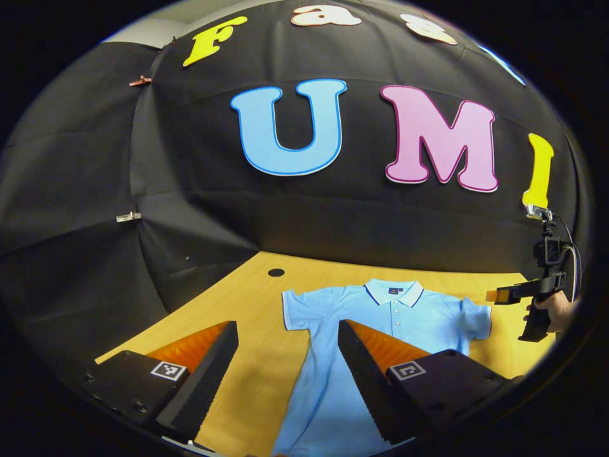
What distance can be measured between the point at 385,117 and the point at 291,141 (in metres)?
0.254

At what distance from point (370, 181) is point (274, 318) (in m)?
0.442

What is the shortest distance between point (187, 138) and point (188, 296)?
0.701m

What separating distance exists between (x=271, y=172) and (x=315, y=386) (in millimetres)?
570

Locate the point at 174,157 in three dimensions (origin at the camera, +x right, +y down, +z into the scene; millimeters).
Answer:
(-473, -306, 597)

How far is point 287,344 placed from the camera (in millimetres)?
332

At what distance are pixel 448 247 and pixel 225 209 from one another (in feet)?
2.407

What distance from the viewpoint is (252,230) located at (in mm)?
686

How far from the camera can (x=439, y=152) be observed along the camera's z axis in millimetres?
384

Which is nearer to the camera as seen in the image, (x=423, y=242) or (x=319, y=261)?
(x=423, y=242)

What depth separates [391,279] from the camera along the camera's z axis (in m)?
0.566

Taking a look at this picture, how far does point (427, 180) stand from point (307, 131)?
0.333 meters

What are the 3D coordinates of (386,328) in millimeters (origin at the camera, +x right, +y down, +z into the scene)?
(182, 243, 367)

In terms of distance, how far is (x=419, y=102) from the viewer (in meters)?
0.346

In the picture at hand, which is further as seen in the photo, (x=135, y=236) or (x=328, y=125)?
(x=135, y=236)

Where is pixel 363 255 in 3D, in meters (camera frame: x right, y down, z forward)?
(0.187, 0.095, 0.614)

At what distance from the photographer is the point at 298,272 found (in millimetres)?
629

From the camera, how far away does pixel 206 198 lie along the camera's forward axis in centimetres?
64.8

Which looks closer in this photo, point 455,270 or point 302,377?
point 302,377

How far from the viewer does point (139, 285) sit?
1.816ft

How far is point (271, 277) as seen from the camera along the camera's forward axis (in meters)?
0.594

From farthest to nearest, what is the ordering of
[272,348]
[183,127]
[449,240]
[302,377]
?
[183,127] → [449,240] → [272,348] → [302,377]

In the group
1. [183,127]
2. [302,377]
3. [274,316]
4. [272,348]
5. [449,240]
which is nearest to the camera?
[302,377]
